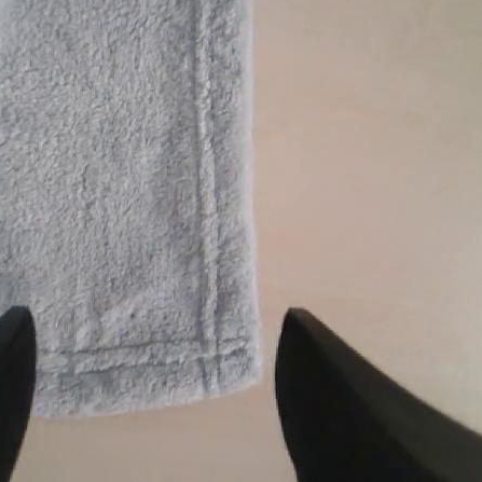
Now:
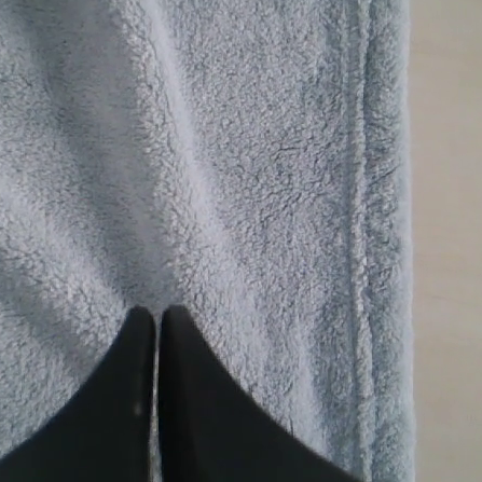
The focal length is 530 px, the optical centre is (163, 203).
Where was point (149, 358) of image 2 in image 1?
on the gripper
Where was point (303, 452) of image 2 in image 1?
on the gripper
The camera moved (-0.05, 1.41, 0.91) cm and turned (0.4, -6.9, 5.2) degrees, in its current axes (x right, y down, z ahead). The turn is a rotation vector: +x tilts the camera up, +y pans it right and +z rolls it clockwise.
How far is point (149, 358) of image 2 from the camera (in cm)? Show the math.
Same point in image 1: it moves with the camera, so can't triangulate
Depth by eye ≈ 9.2 cm
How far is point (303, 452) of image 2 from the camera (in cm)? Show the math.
Same point in image 1: it moves with the camera, so can't triangulate
Depth by eye ≈ 6.7 cm
